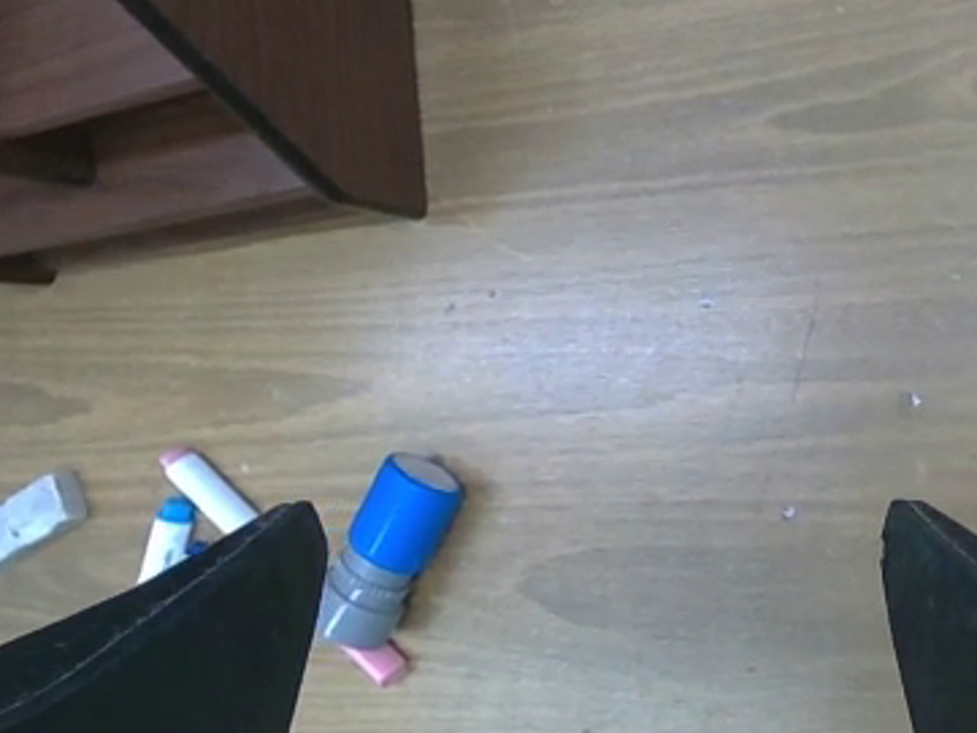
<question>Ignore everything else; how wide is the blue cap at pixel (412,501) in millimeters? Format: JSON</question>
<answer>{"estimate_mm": 27}</answer>
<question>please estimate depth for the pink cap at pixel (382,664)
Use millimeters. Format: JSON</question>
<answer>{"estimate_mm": 358}</answer>
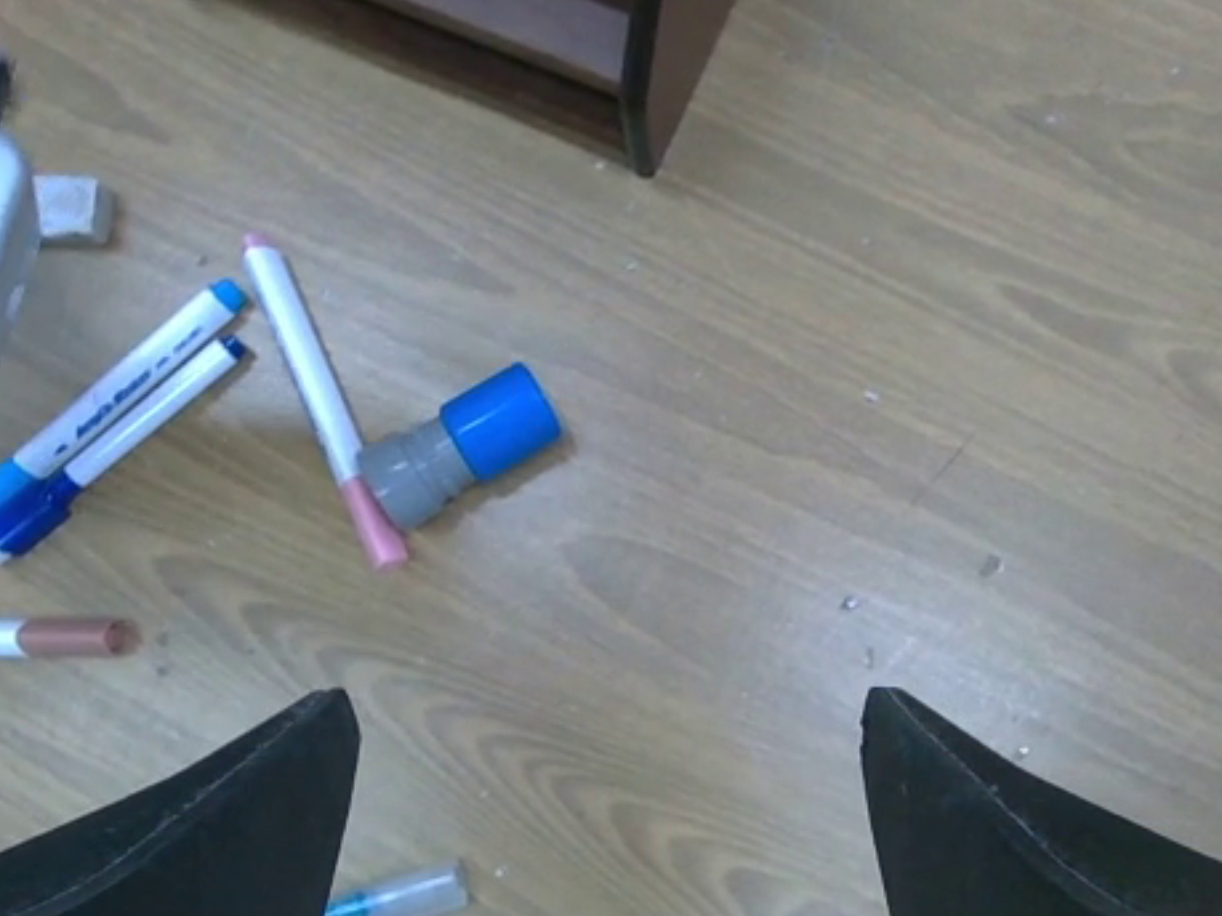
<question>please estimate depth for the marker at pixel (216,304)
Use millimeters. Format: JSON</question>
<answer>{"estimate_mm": 348}</answer>
